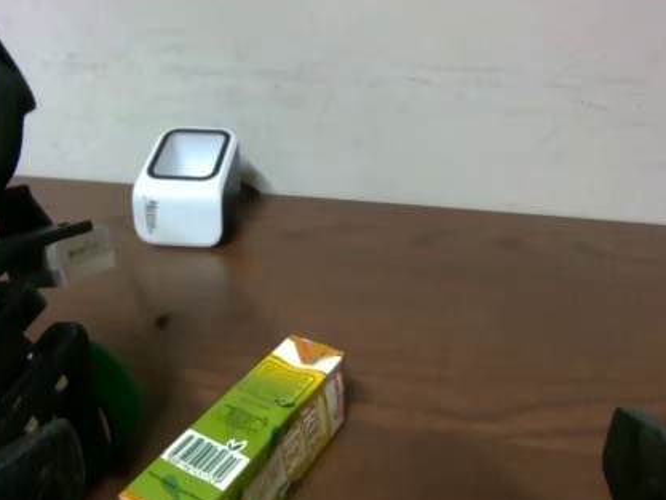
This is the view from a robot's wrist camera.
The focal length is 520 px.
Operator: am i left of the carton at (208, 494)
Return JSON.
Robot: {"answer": false}
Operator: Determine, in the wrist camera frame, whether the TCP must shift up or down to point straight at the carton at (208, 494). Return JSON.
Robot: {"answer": "down"}
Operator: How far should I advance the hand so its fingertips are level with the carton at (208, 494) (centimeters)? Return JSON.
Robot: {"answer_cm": 8.2}
